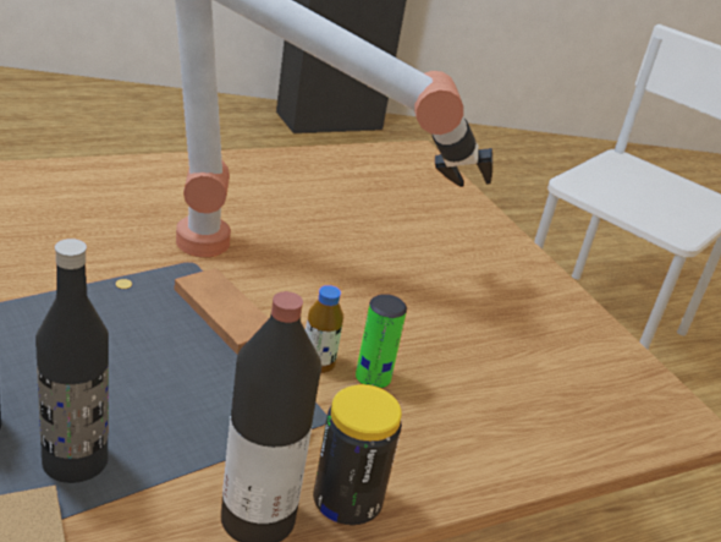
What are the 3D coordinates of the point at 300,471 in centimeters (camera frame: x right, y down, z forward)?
(-6.6, 21.9, 96.6)

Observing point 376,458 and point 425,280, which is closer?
point 376,458

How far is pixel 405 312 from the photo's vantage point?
1.201 meters

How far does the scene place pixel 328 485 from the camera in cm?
102.1

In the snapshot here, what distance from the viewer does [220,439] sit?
1.128m

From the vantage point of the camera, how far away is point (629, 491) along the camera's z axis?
2.118m

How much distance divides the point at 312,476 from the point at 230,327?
28.8 centimetres

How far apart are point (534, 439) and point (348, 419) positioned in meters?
0.361

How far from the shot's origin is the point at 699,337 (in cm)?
273.5

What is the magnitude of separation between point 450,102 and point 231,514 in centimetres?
63.2

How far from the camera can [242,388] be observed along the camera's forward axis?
0.894m

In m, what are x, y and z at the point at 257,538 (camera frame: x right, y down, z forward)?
(-0.115, 0.299, 0.993)

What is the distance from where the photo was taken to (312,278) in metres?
1.472

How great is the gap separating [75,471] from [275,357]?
0.323 m

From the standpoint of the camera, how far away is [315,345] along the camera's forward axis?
4.086ft
